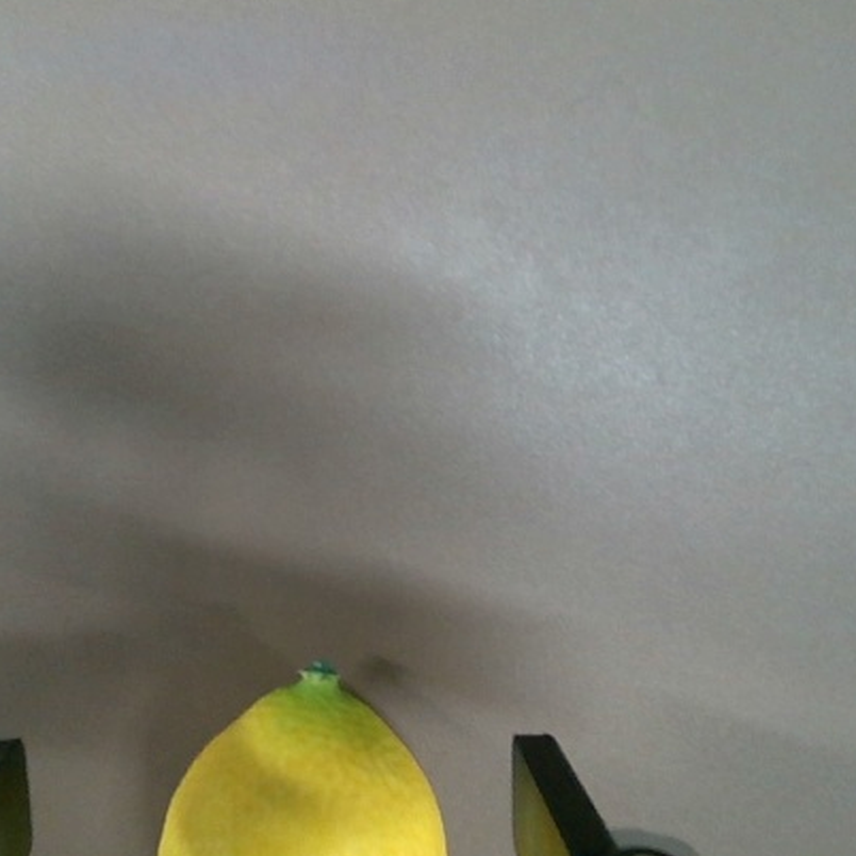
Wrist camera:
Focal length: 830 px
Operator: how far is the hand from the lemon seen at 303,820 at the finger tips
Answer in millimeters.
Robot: roughly 24 mm
